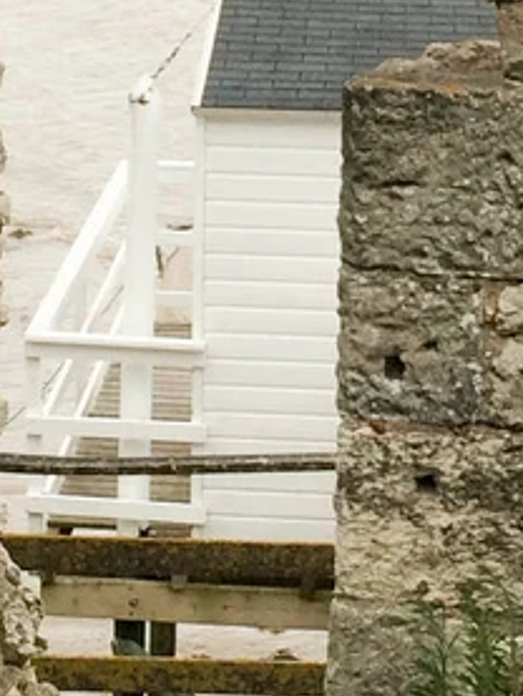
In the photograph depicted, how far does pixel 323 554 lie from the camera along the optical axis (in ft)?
31.3

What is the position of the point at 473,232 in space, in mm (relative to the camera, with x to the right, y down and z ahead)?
(475, -259, 5701)

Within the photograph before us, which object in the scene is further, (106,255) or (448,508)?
(106,255)

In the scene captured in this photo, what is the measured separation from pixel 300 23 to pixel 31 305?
4.04 metres

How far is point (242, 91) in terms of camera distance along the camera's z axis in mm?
13379

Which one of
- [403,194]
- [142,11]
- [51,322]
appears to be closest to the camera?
[403,194]

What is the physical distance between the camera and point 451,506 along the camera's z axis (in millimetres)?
5805

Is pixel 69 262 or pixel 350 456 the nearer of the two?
pixel 350 456

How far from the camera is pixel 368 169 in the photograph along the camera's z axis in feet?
18.7

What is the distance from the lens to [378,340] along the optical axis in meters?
5.75

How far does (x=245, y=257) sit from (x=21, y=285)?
15.3 feet

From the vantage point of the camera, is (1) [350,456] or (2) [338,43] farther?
(2) [338,43]

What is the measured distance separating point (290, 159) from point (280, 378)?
3.96ft

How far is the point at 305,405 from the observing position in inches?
548

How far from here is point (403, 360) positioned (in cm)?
576

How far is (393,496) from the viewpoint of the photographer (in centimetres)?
582

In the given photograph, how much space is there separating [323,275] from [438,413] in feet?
26.2

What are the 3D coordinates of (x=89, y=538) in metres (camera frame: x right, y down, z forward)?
(-0.66, 0.73, 9.76)

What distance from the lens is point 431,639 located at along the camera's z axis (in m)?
5.84

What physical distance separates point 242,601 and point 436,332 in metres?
4.32

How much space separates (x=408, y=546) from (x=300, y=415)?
8053mm

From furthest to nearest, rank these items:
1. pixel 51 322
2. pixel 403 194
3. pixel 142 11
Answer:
pixel 142 11
pixel 51 322
pixel 403 194

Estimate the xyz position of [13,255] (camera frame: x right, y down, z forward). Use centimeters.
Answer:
(-184, -69, 1880)
